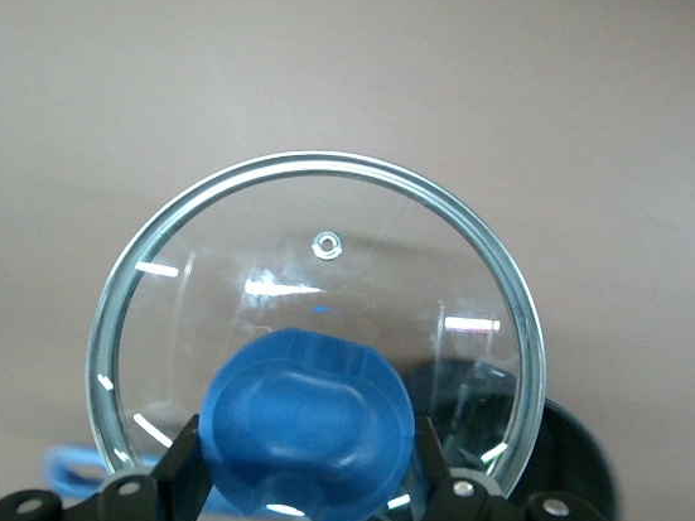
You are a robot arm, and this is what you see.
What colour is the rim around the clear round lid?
Silver
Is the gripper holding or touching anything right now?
It appears to be holding a clear, round lid with a metal rim by its blue knob.
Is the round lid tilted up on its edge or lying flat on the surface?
Can't tell for sure from this view
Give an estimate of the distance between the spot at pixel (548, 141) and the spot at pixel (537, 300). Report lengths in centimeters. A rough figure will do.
The spot at pixel (537, 300) lies at a distance from the spot at pixel (548, 141) of about 12 centimetres.
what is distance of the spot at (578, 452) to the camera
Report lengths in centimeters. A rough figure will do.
The spot at (578, 452) sits 34 centimetres from the camera.
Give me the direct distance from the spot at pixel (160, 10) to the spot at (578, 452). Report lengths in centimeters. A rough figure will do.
The direct distance between the spot at pixel (160, 10) and the spot at (578, 452) works out to 43 centimetres.
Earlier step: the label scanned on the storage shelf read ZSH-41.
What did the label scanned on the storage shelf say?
The storage shelf label read ZSH-41.
